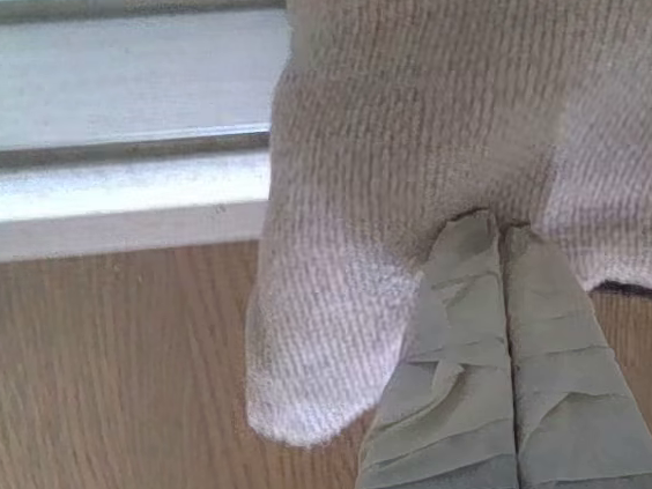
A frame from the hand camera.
Operator: How much larger is the depth of the surface at (222, 261) than that of the surface at (604, 83)? No need to be exact.
Robot: 185 millimetres.
Operator: From the camera's viewpoint, is the surface at (121, 266) closer in than the surface at (10, 7)? (yes/no)
Robot: No.
Operator: Find the depth of the surface at (646, 113). No need to be exact.
Robot: 129 millimetres.
Operator: Could you work out the distance between the surface at (121, 266) and the surface at (482, 8)? No need to be exact.
Robot: 220 millimetres.
Operator: camera to the surface at (482, 8) distance pls
No need to be exact.
Robot: 125 millimetres.
